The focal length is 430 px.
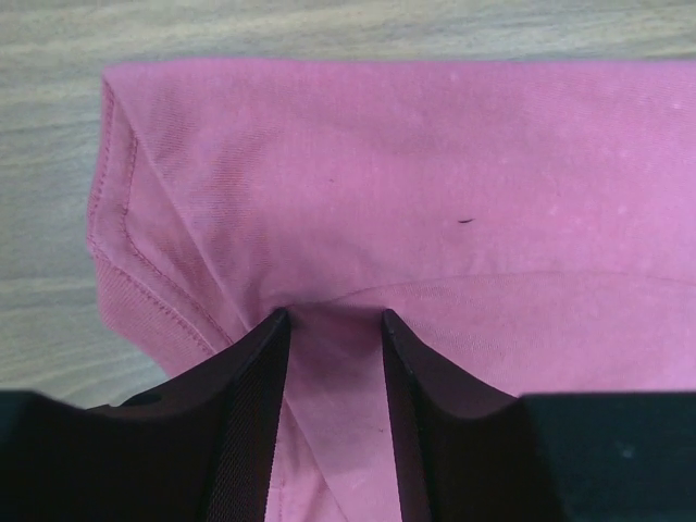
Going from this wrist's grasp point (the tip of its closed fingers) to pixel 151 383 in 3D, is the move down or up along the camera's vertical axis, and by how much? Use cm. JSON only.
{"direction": "down", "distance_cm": 2.4}

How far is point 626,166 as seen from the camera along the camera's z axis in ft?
0.488

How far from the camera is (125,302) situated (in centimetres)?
14.4

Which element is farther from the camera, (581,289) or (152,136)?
(581,289)

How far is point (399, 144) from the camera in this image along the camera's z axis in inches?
5.52

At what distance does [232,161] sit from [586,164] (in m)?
0.121

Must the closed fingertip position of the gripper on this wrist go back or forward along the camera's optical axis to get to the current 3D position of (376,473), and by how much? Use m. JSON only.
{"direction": "forward", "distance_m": 0.020}

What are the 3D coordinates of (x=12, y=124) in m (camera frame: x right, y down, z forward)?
(-0.105, -0.044, 0.130)

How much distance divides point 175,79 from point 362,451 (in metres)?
0.147

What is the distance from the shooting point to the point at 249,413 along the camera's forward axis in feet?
0.300

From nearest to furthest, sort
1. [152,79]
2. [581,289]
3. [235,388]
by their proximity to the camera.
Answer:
1. [235,388]
2. [152,79]
3. [581,289]

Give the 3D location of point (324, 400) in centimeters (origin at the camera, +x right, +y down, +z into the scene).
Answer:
(-1.0, 5.0, 15.9)

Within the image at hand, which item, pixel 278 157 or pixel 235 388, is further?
pixel 278 157

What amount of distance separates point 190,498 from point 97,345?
4.26 inches

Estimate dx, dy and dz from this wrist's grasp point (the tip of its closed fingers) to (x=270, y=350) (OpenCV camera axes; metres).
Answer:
(-0.015, 0.004, -0.035)

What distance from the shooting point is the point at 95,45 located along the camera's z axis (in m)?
0.127

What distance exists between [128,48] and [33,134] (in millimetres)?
41

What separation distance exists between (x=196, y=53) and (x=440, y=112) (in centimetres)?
7.9

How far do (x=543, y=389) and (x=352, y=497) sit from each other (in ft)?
0.285

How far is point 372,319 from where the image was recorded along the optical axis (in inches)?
6.02

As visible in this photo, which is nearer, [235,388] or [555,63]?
[235,388]

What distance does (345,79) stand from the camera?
0.135 metres

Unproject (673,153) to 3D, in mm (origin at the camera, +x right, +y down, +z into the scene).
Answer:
(115, -40, 150)

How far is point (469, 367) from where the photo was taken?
0.524 ft

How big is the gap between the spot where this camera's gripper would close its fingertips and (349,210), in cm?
3.8

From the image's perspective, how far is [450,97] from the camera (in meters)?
0.139

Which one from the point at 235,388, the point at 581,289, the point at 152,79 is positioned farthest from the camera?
the point at 581,289
